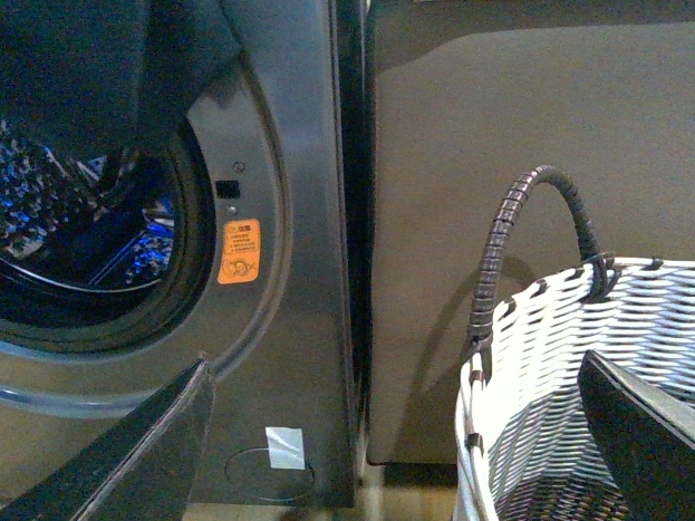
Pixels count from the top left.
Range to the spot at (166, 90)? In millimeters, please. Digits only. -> 300
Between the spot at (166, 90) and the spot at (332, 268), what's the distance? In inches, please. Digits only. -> 6.9
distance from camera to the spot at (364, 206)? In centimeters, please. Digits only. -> 38.3
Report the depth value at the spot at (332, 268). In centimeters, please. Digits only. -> 36.4
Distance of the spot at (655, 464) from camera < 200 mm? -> yes
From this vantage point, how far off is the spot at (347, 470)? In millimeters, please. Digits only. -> 490
